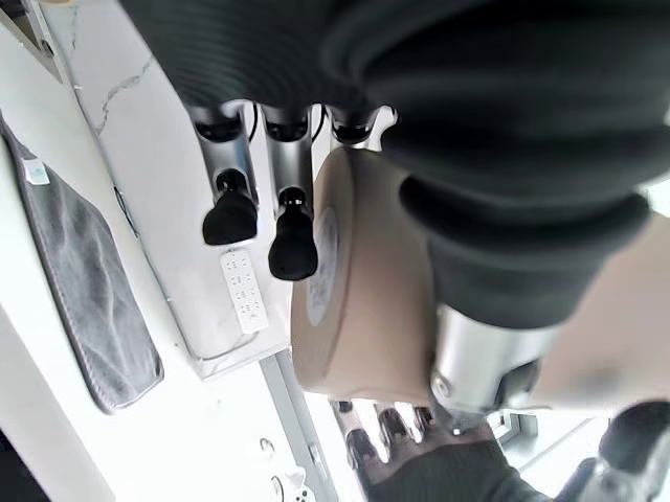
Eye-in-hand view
Please report the distance between the lens and the spot at x=452, y=154. Give it in centimeters.
Answer:
about 5.2 cm
Let me know the depth of the spot at x=309, y=240. Give it in centimeters.
Answer:
about 10.8 cm
Distance of the spot at x=452, y=154 relative to the spot at x=309, y=240, in centimeters?
Answer:
about 6.3 cm
Depth reading at the spot at x=68, y=240, in centimeters?
Answer:
about 33.6 cm
Answer this for the image: the spot at x=195, y=98 closer to the camera than the spot at x=28, y=322? Write 1 for yes and 0 for no.
Answer:
1
